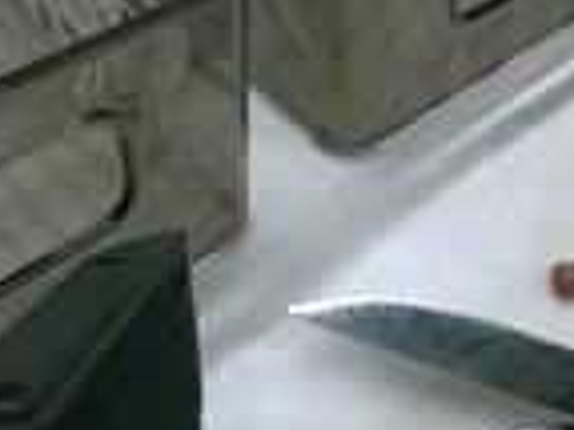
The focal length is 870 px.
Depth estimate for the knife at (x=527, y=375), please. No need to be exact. 18 cm
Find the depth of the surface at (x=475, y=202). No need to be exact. 23 cm
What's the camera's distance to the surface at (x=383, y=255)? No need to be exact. 22 cm
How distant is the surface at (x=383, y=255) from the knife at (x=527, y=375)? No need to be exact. 5 cm
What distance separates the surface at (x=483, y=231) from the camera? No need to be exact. 22 cm
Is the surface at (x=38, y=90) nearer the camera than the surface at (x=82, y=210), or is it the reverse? The surface at (x=38, y=90)
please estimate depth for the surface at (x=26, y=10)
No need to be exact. 27 cm
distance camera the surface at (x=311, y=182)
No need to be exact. 23 cm
